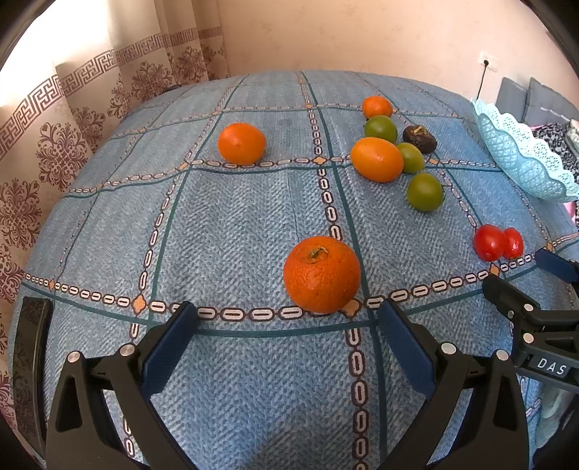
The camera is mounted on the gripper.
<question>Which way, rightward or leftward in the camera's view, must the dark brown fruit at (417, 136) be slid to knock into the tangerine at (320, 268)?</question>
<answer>leftward</answer>
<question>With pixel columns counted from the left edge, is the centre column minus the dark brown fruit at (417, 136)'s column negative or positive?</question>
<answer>negative</answer>
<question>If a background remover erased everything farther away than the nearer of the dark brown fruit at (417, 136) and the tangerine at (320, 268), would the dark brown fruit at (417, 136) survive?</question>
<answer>no</answer>
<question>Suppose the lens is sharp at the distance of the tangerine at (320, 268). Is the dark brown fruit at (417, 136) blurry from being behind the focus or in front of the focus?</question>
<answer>behind the focus</answer>
